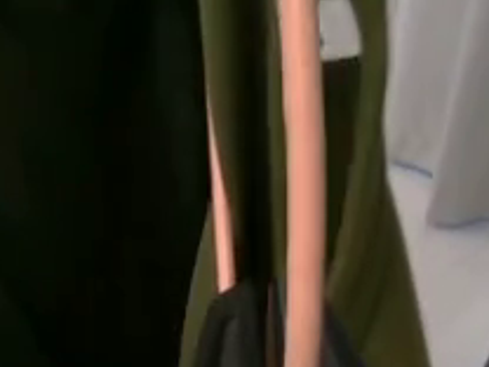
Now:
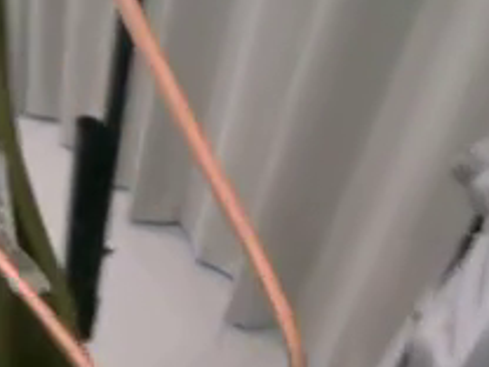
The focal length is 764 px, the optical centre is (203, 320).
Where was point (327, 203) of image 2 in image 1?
out of view
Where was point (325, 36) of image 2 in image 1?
out of view
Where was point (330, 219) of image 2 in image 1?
out of view
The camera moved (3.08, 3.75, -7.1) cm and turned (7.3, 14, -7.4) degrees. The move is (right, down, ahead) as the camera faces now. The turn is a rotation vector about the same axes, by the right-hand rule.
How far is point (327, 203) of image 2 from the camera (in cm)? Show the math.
Match in image 1: out of view, so can't triangulate
Depth by eye ≈ 143.8 cm
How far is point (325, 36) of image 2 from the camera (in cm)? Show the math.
Match in image 1: out of view, so can't triangulate
Depth by eye ≈ 122.9 cm
